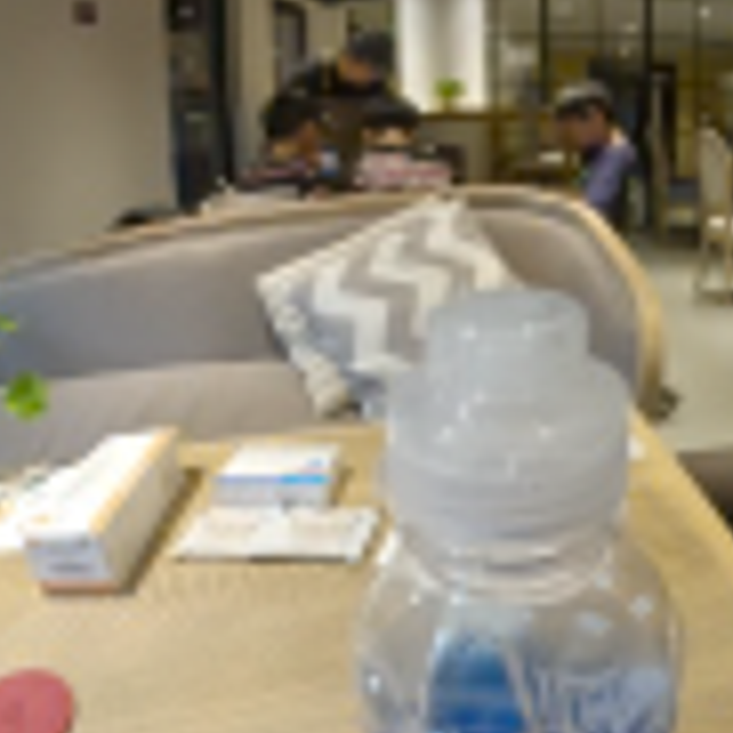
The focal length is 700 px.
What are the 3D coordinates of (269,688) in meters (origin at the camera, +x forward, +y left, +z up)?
(0.357, 0.060, -0.171)

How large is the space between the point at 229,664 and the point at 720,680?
0.277 metres

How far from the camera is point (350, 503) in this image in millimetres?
537

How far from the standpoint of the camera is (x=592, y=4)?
17.435 feet

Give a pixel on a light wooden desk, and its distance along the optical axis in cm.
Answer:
(116,688), 36.9 cm

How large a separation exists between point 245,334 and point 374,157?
752mm

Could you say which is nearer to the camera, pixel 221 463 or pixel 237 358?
pixel 221 463

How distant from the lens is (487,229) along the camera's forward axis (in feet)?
4.730

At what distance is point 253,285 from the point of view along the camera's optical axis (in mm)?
1576

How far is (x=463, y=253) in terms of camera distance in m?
1.350

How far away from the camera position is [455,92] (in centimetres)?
478.6

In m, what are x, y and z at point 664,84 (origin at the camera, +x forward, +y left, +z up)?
(5.381, -2.384, 2.558)

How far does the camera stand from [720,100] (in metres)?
5.286

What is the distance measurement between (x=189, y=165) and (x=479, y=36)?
2323 millimetres

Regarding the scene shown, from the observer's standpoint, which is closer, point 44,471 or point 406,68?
point 44,471

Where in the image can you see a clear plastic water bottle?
(519, 728)

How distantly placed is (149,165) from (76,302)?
188.7cm

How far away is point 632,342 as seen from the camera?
3.500 feet

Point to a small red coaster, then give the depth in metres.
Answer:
[12,728], 0.341 metres

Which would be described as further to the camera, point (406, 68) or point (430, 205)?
point (406, 68)
